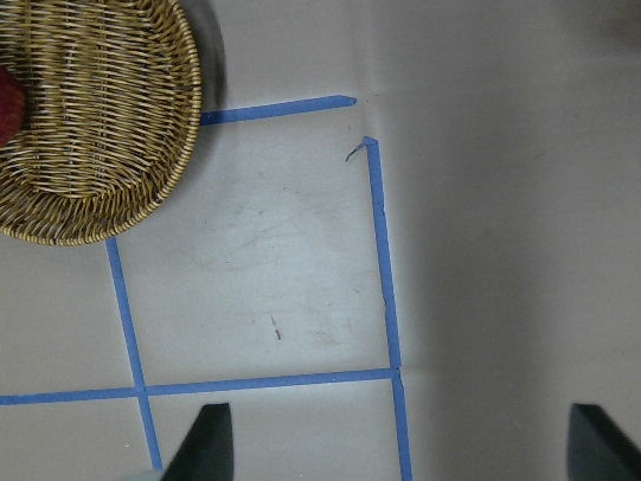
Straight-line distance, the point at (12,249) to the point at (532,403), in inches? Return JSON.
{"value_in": 19.0}
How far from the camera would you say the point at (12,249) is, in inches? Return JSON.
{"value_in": 20.1}
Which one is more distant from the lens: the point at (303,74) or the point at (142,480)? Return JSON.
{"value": "point at (142,480)"}
